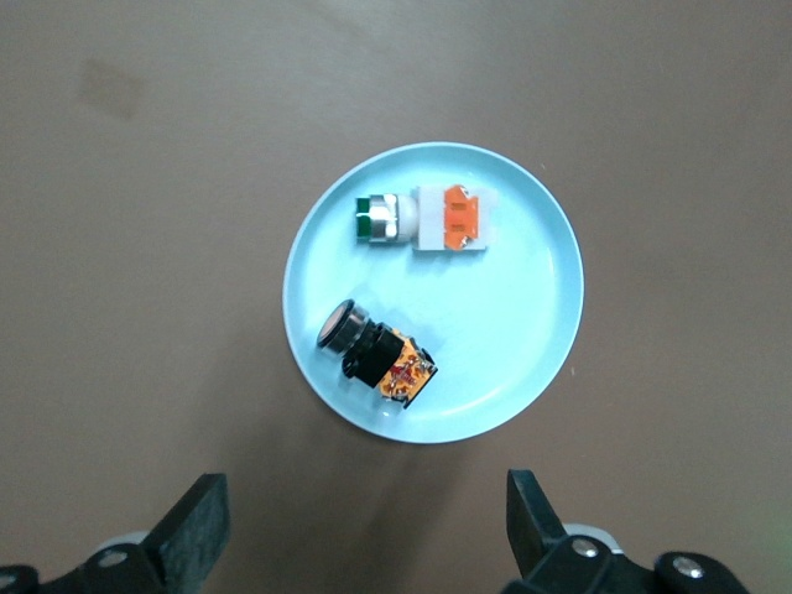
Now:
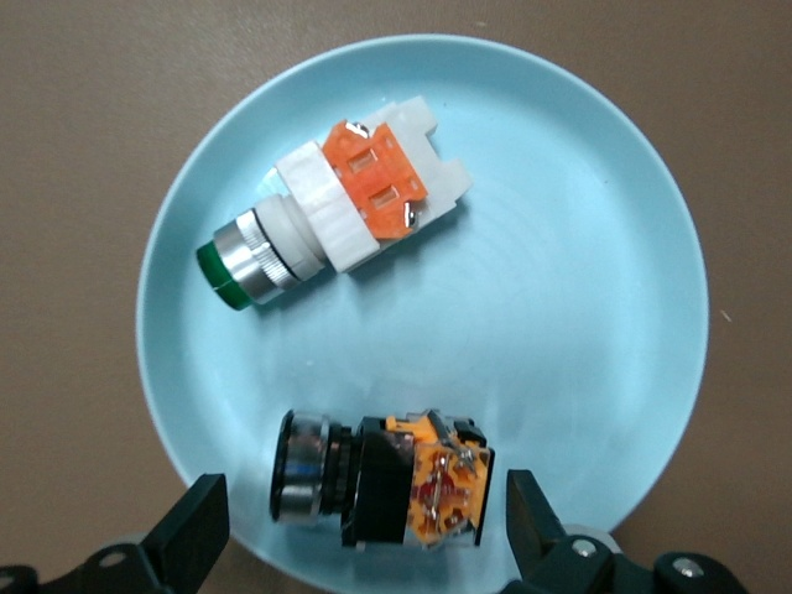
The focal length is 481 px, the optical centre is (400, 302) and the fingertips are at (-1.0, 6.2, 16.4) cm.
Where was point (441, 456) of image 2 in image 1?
[412, 358]
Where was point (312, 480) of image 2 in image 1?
[351, 338]
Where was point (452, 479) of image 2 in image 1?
[411, 372]
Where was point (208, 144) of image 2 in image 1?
[390, 152]
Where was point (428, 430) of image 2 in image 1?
[410, 344]
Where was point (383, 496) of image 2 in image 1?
[377, 362]
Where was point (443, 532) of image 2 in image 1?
[393, 394]
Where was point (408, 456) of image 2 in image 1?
[398, 350]
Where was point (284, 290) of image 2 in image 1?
[385, 240]
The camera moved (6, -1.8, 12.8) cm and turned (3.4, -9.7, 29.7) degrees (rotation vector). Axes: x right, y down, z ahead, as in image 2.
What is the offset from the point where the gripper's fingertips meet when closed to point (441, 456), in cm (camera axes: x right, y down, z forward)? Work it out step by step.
Same point in image 1: (412, 358)
Lens distortion: small
With the camera's turn undone = (412, 358) rotated by (-3.4, 9.7, -29.7) degrees = (526, 353)
Disparity in y = 353 − 456 = -103 px
Pixels from centre = 353 − 302 = 51 px
Depth = (focal length × move down − pixels from centre × move ahead) / disparity = (481 × (-1.8) − 51 × 12.8) / (-103) = (-865.8 − 652.8) / (-103) = -1518.6 / (-103) = 14.7 cm
Right of the camera = (x − centre x) × depth / focal length = (441 − 400) × 14.7 / 481 = 1.3 cm
Down from the camera = (y − centre y) × depth / focal length = (456 − 302) × 14.7 / 481 = 4.7 cm
From the fingertips = (right, down, depth) − fingertips = (1.3, 4.7, 14.7) − (-1.0, 6.2, 16.4) = (2.3, -1.5, -1.7) cm
Between the fingers? maybe
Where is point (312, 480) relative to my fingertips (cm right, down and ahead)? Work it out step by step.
Same point in image 1: (351, 338)
Lens distortion: small
With the camera's turn undone = (351, 338) rotated by (-3.4, 9.7, -29.7) degrees = (461, 365)
Disparity in x = 461 − 312 = 149 px
Pixels from centre = 461 − 400 = 61 px
Depth = (focal length × move right − pixels from centre × move ahead) / disparity = (481 × 6 − 61 × 12.8) / 149 = (2886 − 780.8) / 149 = 2105.2 / 149 = 14.1 cm
Right of the camera = (x − centre x) × depth / focal length = (312 − 400) × 14.1 / 481 = -2.6 cm
Down from the camera = (y − centre y) × depth / focal length = (480 − 302) × 14.1 / 481 = 5.2 cm
From the fingertips = (right, down, depth) − fingertips = (-2.6, 5.2, 14.1) − (-1.0, 6.2, 16.4) = (-1.6, -1.0, -2.3) cm
Between the fingers? maybe
